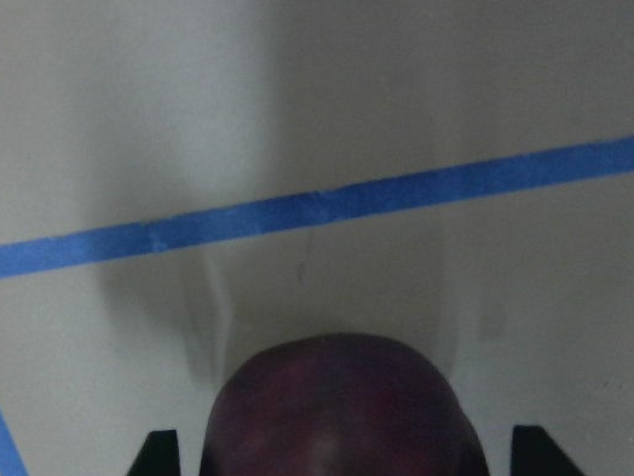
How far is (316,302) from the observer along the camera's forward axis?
0.165m

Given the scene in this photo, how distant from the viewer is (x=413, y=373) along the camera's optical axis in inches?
5.89

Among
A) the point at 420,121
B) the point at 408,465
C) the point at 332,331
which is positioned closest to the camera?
the point at 408,465

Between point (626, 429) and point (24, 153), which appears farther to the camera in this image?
point (626, 429)

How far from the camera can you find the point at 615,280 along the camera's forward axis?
0.164m

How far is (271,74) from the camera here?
14.4 cm

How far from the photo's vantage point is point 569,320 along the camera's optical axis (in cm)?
16.8

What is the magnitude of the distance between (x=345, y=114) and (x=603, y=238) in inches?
3.16

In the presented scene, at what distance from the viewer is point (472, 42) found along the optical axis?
14.2cm

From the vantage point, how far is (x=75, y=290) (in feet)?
0.535

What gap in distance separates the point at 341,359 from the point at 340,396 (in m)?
0.013

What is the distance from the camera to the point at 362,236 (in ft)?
0.521

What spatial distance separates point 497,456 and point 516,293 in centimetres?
5.8

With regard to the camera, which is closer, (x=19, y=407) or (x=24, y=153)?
(x=24, y=153)

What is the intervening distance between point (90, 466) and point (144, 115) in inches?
4.69

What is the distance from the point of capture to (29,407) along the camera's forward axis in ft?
0.579

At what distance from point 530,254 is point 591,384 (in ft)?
0.162

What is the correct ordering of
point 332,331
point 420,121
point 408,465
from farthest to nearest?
point 332,331, point 420,121, point 408,465

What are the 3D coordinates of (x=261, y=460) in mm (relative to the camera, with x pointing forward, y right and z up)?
(131, -13, -52)

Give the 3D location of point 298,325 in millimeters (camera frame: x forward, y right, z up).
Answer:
(167, -6, -26)

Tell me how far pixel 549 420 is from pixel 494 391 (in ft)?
0.071

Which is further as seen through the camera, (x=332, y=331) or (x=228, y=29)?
(x=332, y=331)

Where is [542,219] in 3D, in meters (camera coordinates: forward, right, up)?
(0.158, 0.062, 0.005)
